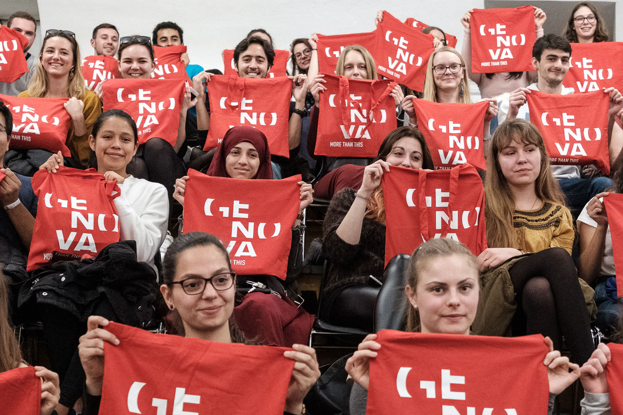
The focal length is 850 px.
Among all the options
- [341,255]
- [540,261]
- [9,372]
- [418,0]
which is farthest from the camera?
[418,0]

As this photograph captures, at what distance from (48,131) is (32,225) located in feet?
4.58

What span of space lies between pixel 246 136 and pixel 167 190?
60 cm

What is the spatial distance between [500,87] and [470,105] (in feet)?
5.34

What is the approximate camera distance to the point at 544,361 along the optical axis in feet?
8.66

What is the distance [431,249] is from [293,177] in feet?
5.22

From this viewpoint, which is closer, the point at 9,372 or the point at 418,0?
the point at 9,372

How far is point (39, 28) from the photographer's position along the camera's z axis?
410 inches

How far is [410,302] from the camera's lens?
9.90ft

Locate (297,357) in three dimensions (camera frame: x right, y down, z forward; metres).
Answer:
(-0.04, 0.47, 2.62)

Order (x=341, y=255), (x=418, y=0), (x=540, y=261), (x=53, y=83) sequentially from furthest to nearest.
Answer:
1. (x=418, y=0)
2. (x=53, y=83)
3. (x=341, y=255)
4. (x=540, y=261)

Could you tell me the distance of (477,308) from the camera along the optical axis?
3.30m

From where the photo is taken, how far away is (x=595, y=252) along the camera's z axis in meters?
4.14

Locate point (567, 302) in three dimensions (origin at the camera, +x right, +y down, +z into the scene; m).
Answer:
(1.04, 0.38, 3.40)

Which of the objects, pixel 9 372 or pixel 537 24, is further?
pixel 537 24

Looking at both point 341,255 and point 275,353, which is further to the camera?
point 341,255

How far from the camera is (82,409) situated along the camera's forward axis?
2.77 m

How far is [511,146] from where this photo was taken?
166 inches

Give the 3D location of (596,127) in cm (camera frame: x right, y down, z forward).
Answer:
(190, -54, 563)

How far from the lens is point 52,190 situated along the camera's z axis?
4267 millimetres

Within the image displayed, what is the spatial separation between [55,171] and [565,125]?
3.28 m

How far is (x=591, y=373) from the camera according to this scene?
2657 millimetres

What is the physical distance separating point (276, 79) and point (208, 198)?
1.98m
